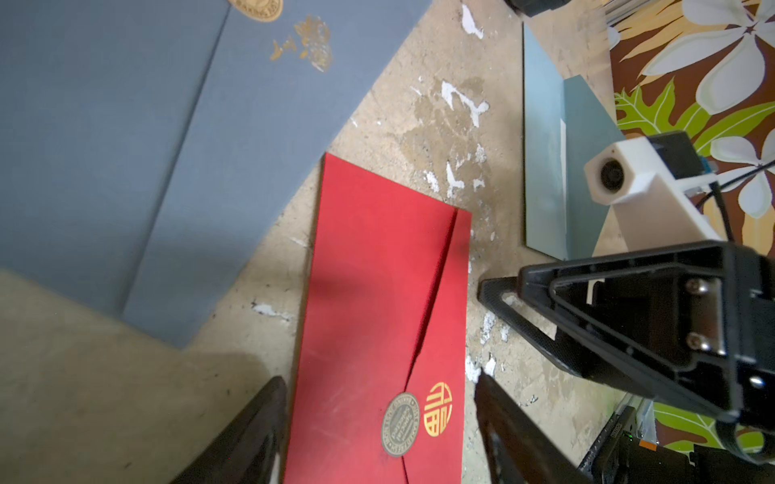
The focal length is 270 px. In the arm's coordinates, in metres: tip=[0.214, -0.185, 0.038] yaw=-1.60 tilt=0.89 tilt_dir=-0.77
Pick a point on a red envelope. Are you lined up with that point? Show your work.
Red envelope: pixel (378, 272)
Spot straight below the gripper: (343, 371)
Gap right in the image ≈ 0.018 m
Gap up in the image ≈ 0.040 m
Image right, in the arm's axes = (cos(yaw), sin(yaw)) = (cos(-1.60), sin(-1.60)) = (-0.029, -1.000)
Image up, in the arm's axes = (-sin(yaw), cos(yaw)) = (1.000, -0.029)
Move = gap right · image right + gap up · image up = 0.018 · (-0.029, -1.000) + 0.040 · (1.000, -0.029) = (0.039, -0.019) m
New position = tip + move = (0.214, -0.185) + (0.039, -0.019) = (0.253, -0.204) m
Length of the move = √(0.039² + (-0.019)²) = 0.043 m
Lined up (within 0.02 m)? 0.043 ≥ 0.02, so no
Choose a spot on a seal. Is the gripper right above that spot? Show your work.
Seal: pixel (401, 423)
Spot straight below the gripper: (343, 371)
Gap right in the image ≈ 0.033 m
Gap up in the image ≈ -0.029 m
Image right, in the arm's axes = (cos(yaw), sin(yaw)) = (cos(-1.60), sin(-1.60)) = (-0.029, -1.000)
Image up, in the arm's axes = (-sin(yaw), cos(yaw)) = (1.000, -0.029)
Move = gap right · image right + gap up · image up = 0.033 · (-0.029, -1.000) + (-0.029) · (1.000, -0.029) = (-0.030, -0.032) m
New position = tip + move = (0.214, -0.185) + (-0.030, -0.032) = (0.184, -0.217) m
Length of the move = √((-0.030)² + (-0.032)²) = 0.044 m
Lined up (within 0.02 m)? 0.044 ≥ 0.02, so no
